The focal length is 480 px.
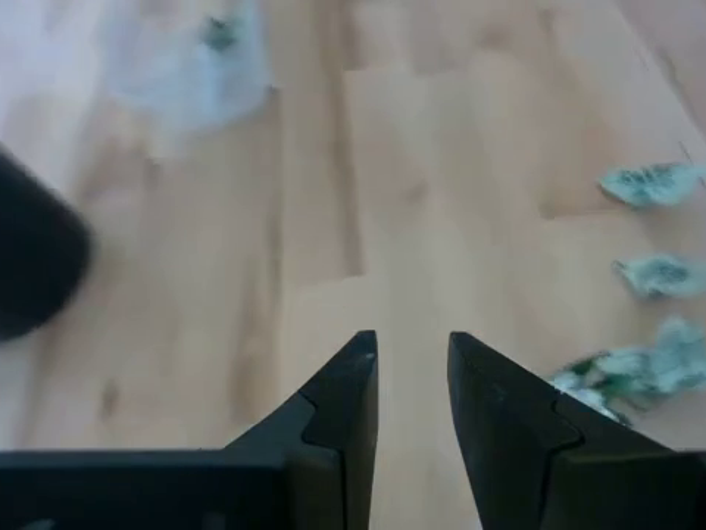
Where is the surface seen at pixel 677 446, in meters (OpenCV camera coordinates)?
(0.118, 0.066, 0.167)

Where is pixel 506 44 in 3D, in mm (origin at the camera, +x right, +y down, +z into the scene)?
(96, -138, 295)

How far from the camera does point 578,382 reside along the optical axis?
17.9 cm

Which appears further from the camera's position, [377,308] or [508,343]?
[377,308]

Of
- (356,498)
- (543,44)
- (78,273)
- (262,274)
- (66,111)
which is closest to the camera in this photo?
(356,498)

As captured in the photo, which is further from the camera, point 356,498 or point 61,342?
point 61,342

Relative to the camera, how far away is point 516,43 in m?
0.29

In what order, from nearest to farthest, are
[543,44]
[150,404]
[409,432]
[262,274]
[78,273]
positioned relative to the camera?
[409,432]
[150,404]
[262,274]
[78,273]
[543,44]

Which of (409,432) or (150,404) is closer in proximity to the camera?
(409,432)

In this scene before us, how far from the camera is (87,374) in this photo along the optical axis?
0.778 feet

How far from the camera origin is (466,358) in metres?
0.09

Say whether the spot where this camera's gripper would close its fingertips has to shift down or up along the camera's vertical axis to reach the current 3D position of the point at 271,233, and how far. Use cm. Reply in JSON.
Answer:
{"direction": "up", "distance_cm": 3.7}

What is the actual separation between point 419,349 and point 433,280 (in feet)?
0.11

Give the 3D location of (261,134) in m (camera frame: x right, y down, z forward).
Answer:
(-0.057, -0.081, 0.299)

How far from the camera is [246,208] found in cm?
27.1

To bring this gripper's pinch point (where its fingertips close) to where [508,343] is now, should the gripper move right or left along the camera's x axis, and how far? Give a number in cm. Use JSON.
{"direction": "right", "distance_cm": 5.2}

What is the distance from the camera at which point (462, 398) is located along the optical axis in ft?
0.30

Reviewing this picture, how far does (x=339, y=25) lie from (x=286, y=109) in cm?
8.7

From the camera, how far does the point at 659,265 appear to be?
0.657ft

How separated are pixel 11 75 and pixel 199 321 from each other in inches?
12.46

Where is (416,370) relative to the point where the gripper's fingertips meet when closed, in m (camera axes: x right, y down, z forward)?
(0.013, 0.025, 0.094)

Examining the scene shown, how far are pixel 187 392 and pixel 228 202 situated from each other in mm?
110

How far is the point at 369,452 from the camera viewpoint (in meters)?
0.09

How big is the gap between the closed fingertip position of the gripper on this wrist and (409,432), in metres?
0.10

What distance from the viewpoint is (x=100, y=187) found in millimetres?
306

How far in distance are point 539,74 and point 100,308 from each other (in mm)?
279

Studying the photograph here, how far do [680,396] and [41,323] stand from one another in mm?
302
